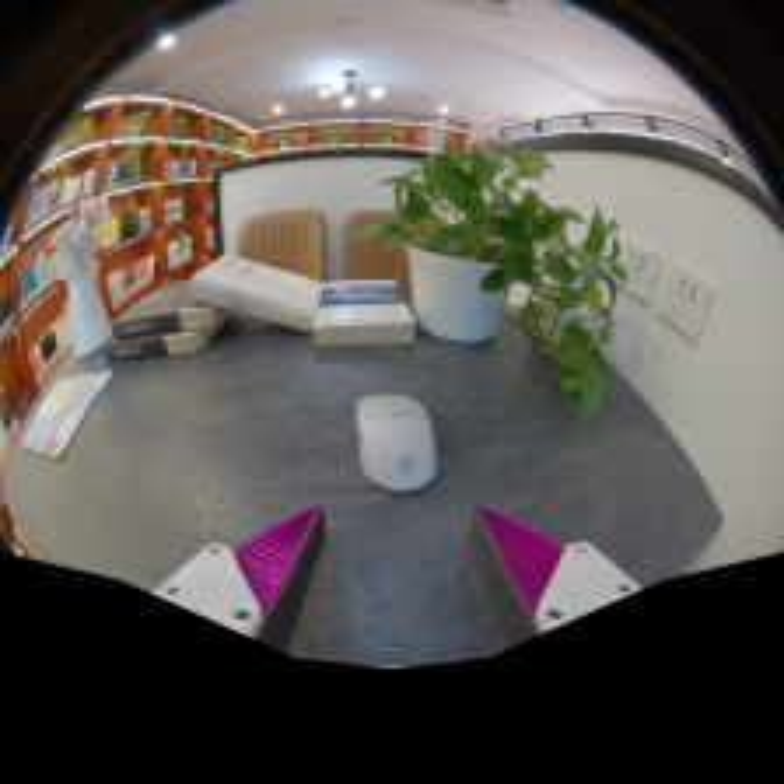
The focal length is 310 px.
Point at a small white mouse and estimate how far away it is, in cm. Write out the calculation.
Position in the image: (397, 432)
Edge pixels: (362, 444), (432, 444)
Apparent size = 432 - 362 = 70 px
Actual size ≈ 5.4 cm
Depth = focal length * actual size / apparent size = 310 * 5.4 / 70 = 23.9 cm
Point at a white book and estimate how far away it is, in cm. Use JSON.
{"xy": [239, 285], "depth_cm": 39.0}
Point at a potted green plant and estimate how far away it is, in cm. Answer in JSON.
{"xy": [470, 225], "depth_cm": 30.3}
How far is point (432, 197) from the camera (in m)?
0.341
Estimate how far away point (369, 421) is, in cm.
24.3
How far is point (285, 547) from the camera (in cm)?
10.8
